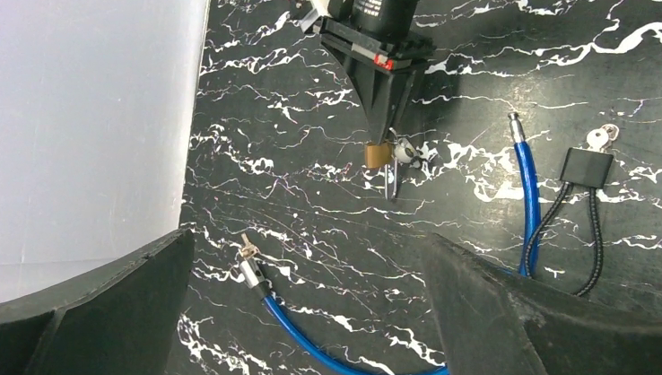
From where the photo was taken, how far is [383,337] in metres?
0.46

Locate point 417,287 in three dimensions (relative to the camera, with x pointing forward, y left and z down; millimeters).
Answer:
(444, -98, 114)

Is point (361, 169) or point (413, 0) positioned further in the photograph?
point (361, 169)

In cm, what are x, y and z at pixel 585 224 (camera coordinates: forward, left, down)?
(36.5, -23.3, 3.4)

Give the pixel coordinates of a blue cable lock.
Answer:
(339, 366)

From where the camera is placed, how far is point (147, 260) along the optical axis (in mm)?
107

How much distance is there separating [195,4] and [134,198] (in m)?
0.36

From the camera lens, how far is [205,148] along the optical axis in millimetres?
654

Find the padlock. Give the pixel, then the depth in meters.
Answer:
[377, 154], 0.411 meters

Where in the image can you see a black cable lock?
(586, 167)

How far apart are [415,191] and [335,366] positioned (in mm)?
241

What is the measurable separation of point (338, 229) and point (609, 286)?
0.28m

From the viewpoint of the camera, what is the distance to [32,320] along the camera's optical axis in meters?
0.06

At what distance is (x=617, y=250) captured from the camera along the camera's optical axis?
351 millimetres

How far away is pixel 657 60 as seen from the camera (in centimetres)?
34.6

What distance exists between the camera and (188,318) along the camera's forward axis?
648 mm

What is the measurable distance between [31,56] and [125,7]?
6.27 inches

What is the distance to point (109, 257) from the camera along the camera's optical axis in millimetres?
606

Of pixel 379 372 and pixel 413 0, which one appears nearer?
pixel 413 0

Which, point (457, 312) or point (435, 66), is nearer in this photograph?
point (457, 312)
